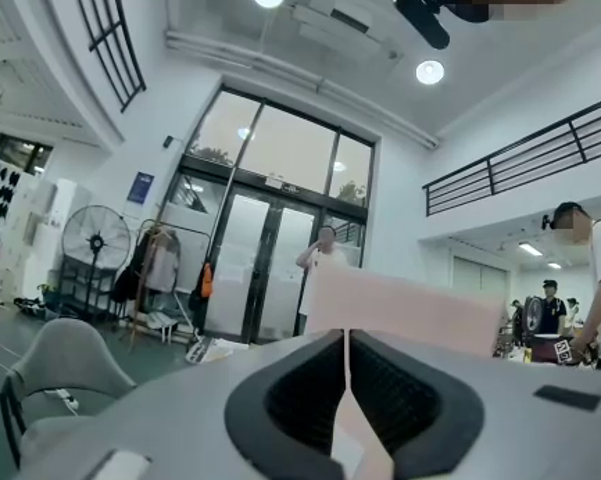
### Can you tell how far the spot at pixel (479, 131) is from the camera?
111.5 in

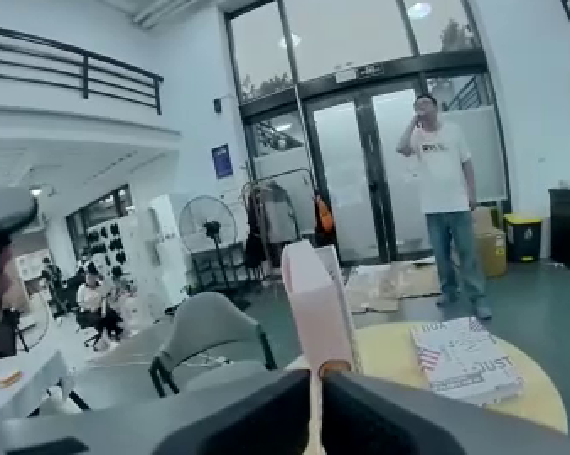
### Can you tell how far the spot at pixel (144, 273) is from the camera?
157.1 in

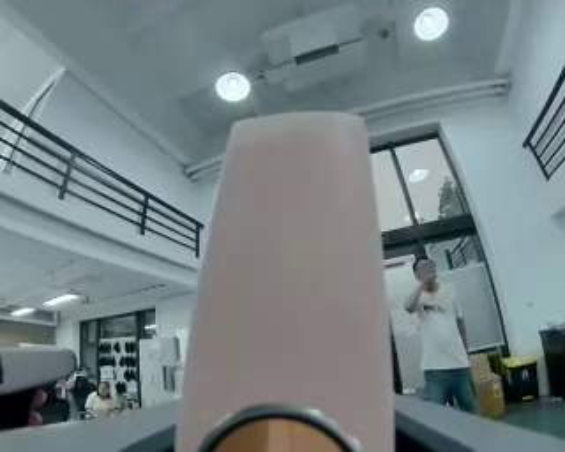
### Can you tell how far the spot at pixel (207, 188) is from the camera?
215.4 in

